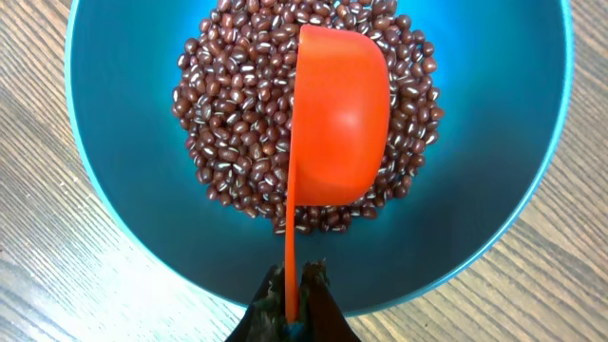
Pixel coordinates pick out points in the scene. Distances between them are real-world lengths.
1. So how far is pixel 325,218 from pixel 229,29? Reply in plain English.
Estimated: 4.1 in.
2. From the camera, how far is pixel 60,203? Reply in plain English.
Pixel 60,203 sits about 8.7 in away.
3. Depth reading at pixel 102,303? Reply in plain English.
That's 8.8 in.
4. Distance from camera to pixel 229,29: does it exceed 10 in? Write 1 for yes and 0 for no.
0
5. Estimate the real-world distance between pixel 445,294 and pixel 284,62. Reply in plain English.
Looks like 7.1 in.
